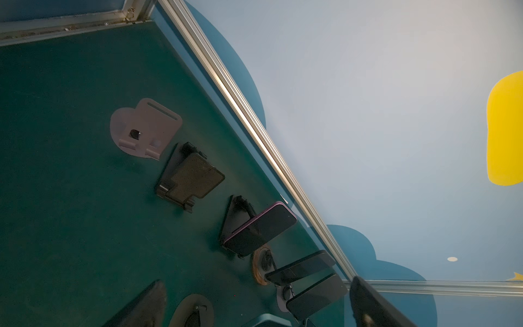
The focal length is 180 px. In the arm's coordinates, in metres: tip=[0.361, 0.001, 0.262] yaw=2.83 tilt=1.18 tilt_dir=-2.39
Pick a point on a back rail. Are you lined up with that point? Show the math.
Back rail: at (255, 124)
Spot straight below the gripper: (106, 286)
Gap right in the picture ≈ 0.176 m
Gap up in the picture ≈ 0.320 m
Picture right, in the arm's axes = (cos(yaw), sin(yaw)) = (cos(2.83), sin(2.83)) = (-0.952, 0.307)
Picture up, in the arm's axes = (-sin(yaw), cos(yaw)) = (-0.307, -0.952)
Move = gap right * picture right + gap up * picture up = 0.176 * (-0.952, 0.307) + 0.320 * (-0.307, -0.952) = (-0.266, -0.251) m
Target = tip + move = (0.361, 0.001) + (-0.266, -0.251) = (0.095, -0.250) m
Distance to move = sqrt((-0.266)^2 + (-0.251)^2) = 0.366 m
Lined up (within 0.02 m)? 0.366 >= 0.02, so no
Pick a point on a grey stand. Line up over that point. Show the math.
Grey stand: at (144, 127)
Spot straight below the gripper: (106, 286)
Gap right in the picture ≈ -0.030 m (as if seen from straight overhead; perspective puts the point's pixel right of the landing spot)
Gap up in the picture ≈ 0.186 m
Picture right, in the arm's axes = (cos(yaw), sin(yaw)) = (cos(2.83), sin(2.83)) = (-0.952, 0.307)
Picture up, in the arm's axes = (-sin(yaw), cos(yaw)) = (-0.307, -0.952)
Move = gap right * picture right + gap up * picture up = -0.030 * (-0.952, 0.307) + 0.186 * (-0.307, -0.952) = (-0.029, -0.186) m
Target = tip + move = (0.361, 0.001) + (-0.029, -0.186) = (0.332, -0.185) m
Distance to move = sqrt((-0.029)^2 + (-0.186)^2) = 0.188 m
Lined up to begin with (within 0.02 m)? 0.188 >= 0.02, so no
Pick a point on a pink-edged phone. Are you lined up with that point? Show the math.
Pink-edged phone: at (260, 226)
Spot straight below the gripper: (106, 286)
Gap right in the picture ≈ 0.194 m
Gap up in the picture ≈ 0.092 m
Picture right, in the arm's axes = (cos(yaw), sin(yaw)) = (cos(2.83), sin(2.83)) = (-0.952, 0.307)
Picture up, in the arm's axes = (-sin(yaw), cos(yaw)) = (-0.307, -0.952)
Move = gap right * picture right + gap up * picture up = 0.194 * (-0.952, 0.307) + 0.092 * (-0.307, -0.952) = (-0.213, -0.028) m
Target = tip + move = (0.361, 0.001) + (-0.213, -0.028) = (0.148, -0.027) m
Distance to move = sqrt((-0.213)^2 + (-0.028)^2) = 0.215 m
Lined up (within 0.02 m)? 0.215 >= 0.02, so no
